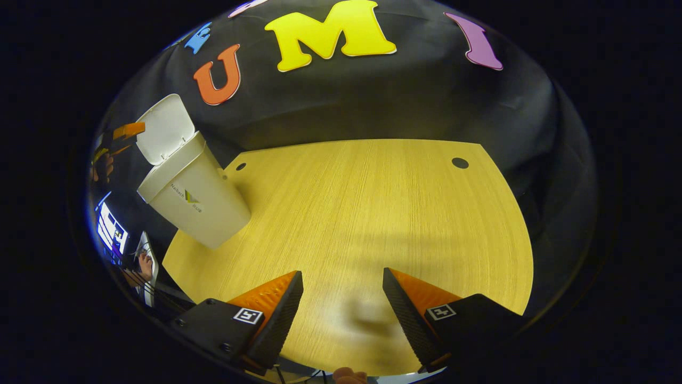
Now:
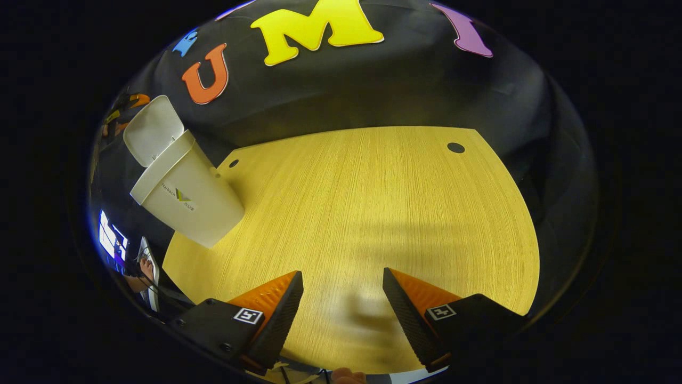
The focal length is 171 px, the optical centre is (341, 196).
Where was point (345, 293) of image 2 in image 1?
[346, 299]
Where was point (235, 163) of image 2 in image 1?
[243, 166]
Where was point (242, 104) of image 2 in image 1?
[253, 108]
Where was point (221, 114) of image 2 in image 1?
[231, 116]
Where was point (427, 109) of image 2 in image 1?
[434, 122]
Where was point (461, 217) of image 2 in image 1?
[460, 231]
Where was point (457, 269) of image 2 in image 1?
[454, 280]
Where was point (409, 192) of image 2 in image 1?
[412, 205]
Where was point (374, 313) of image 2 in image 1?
[373, 318]
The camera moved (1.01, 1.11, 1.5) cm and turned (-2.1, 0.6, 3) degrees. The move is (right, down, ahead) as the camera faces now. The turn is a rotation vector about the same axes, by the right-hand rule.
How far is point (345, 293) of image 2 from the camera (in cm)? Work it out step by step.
Match in image 1: (346, 299)
Lens distortion: too large to triangulate
Depth by eye ≈ 24.8 cm
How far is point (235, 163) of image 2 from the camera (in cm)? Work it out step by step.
Match in image 1: (243, 166)
Lens distortion: too large to triangulate
Depth by eye ≈ 61.7 cm
